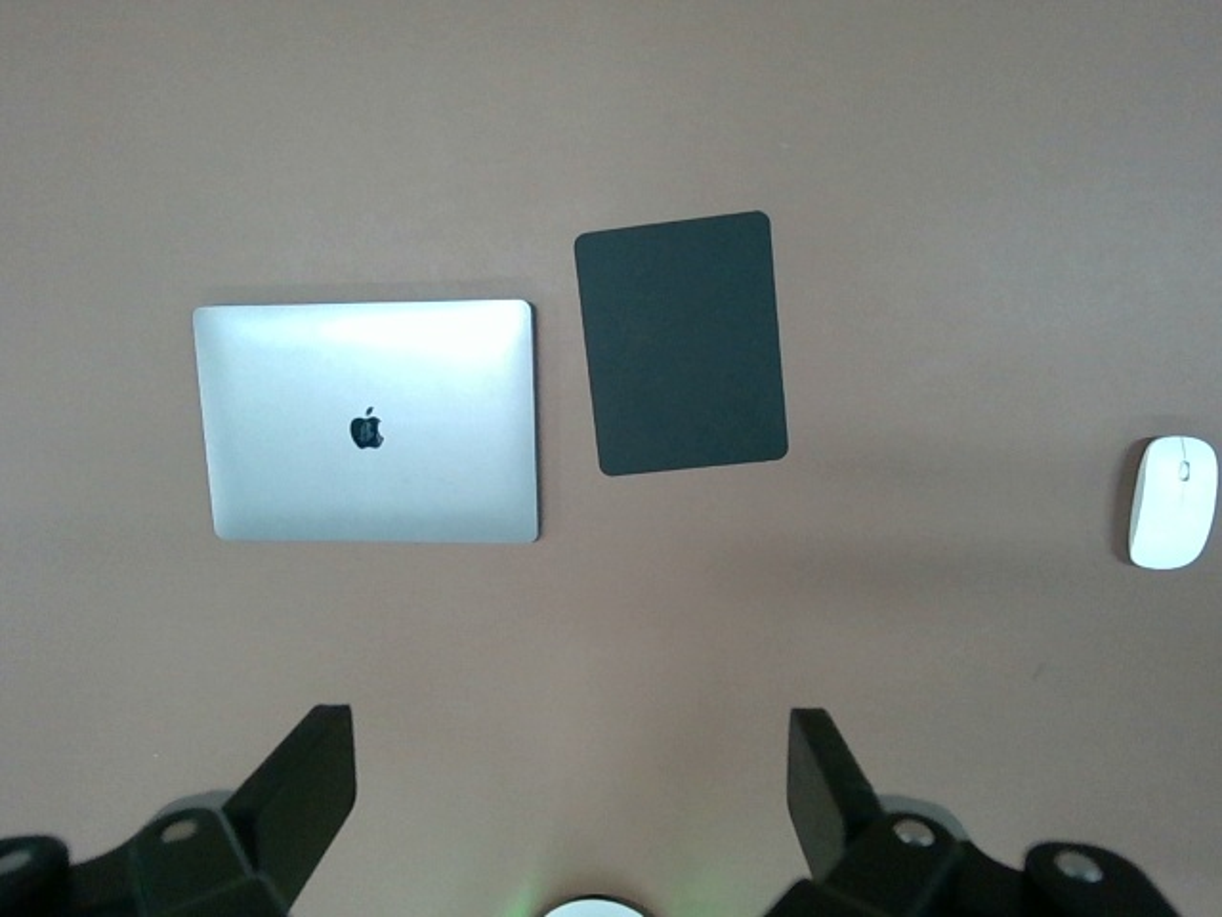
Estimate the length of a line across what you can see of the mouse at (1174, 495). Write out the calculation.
Real size ≈ 11.2 cm
Edges: (1164, 569), (1184, 436)
Size in pixels = √((1184 - 1164)² + (569 - 436)²) = 134 px
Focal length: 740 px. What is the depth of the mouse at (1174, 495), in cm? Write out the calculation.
Distance from the camera = focal length · real size / size in pixels = 740 · 11.2 / 134 = 61.9 cm
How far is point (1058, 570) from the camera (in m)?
0.64
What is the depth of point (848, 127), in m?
0.60
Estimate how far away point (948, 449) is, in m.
0.63
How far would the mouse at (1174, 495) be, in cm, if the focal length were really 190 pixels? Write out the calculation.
Distance from the camera = focal length · real size / size in pixels = 190 · 11.2 / 134 = 15.9 cm
